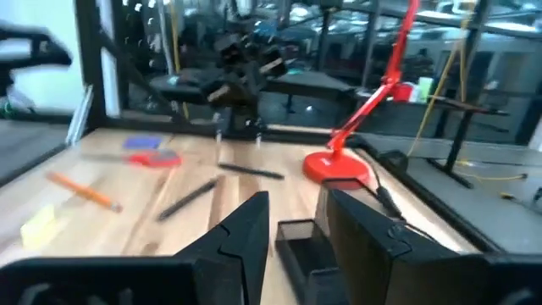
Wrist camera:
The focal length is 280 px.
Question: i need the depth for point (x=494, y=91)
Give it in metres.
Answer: 3.875 metres.

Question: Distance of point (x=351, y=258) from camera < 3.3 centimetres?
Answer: No.

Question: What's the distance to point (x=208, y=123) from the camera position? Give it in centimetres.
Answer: 76.4 centimetres.

